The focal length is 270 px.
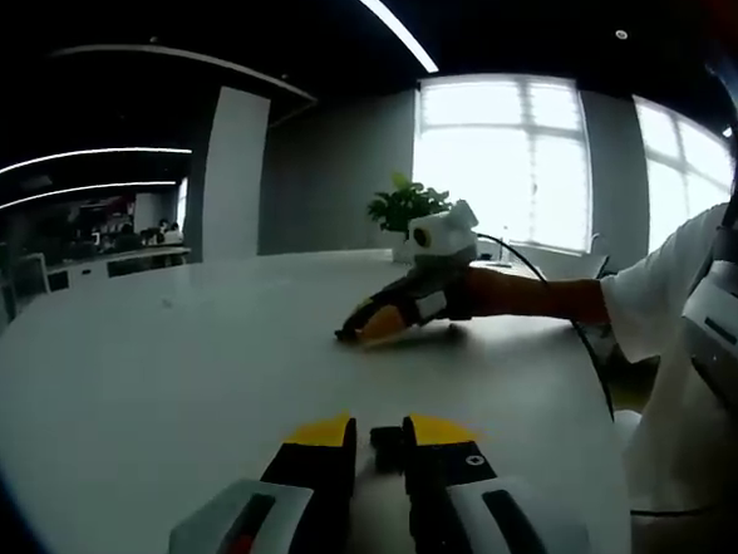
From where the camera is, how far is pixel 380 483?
9.9 cm

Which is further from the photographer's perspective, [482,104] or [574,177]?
[482,104]

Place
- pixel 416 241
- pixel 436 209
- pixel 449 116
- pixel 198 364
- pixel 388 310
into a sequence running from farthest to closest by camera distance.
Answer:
pixel 449 116 → pixel 436 209 → pixel 416 241 → pixel 388 310 → pixel 198 364

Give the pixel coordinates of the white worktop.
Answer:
(147, 393)

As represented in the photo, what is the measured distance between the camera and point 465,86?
211.3 centimetres

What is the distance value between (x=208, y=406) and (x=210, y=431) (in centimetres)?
2.7

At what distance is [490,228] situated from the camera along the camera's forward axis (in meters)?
2.26

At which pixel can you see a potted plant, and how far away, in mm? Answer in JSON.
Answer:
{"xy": [406, 206], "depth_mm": 1042}

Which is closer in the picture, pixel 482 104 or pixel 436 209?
pixel 436 209

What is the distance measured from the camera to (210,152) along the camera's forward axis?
7.320 ft

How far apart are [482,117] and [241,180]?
2651 mm

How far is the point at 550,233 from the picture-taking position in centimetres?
193.7

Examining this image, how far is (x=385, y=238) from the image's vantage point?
271.6cm

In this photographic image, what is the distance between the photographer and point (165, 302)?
0.36 metres

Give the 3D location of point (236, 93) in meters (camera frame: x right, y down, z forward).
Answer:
(-1.498, -2.122, 2.221)

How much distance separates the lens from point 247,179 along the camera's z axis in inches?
107.43

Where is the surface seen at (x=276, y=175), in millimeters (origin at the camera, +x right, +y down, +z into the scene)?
(-1306, -1462, 3440)

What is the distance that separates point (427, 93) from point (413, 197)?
2194 millimetres

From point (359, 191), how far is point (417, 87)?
1.38m
